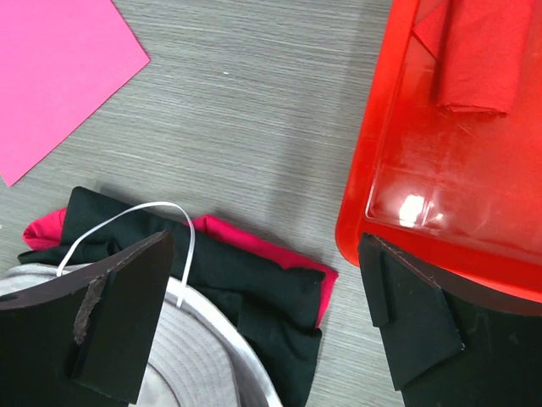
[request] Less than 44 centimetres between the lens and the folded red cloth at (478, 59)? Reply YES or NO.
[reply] YES
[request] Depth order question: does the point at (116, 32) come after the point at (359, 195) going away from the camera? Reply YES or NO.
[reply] YES
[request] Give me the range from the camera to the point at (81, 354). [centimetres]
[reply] 8.1 centimetres
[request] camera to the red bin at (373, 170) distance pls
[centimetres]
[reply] 19.1 centimetres
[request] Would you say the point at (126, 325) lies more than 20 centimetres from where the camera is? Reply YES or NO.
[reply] NO
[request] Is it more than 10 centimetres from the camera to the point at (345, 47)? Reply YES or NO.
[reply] YES
